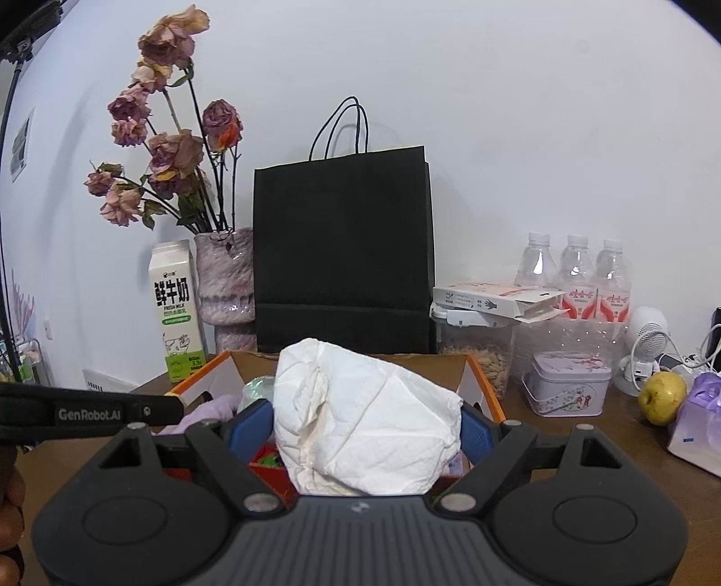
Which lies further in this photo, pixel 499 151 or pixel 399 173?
pixel 499 151

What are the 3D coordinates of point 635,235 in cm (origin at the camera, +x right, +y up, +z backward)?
(43.2, 14.1, -38.3)

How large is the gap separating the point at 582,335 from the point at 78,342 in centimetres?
145.7

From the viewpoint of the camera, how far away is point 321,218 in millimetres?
421

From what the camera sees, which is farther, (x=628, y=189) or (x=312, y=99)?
(x=312, y=99)

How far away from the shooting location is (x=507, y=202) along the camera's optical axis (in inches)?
17.43

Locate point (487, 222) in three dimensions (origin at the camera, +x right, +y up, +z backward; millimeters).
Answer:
(188, 153, -460)

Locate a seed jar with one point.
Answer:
[478,357]

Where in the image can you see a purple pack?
(698, 418)

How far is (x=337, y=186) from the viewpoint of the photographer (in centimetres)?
40.4

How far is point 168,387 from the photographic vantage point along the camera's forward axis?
48.7 cm

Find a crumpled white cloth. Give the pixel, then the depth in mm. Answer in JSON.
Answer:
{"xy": [365, 418], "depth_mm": 125}

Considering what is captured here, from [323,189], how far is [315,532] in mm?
422

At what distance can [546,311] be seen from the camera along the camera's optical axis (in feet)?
1.186

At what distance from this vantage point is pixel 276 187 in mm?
429

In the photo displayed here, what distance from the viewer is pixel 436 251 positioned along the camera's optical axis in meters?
0.495

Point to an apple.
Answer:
(664, 397)

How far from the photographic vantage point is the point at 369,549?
44 mm

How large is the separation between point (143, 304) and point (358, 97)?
2.266 feet

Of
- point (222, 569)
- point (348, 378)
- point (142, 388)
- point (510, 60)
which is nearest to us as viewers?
point (222, 569)

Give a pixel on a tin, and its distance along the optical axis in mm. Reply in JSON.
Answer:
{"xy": [568, 383], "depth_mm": 349}

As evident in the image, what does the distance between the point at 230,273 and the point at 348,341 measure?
0.206 meters
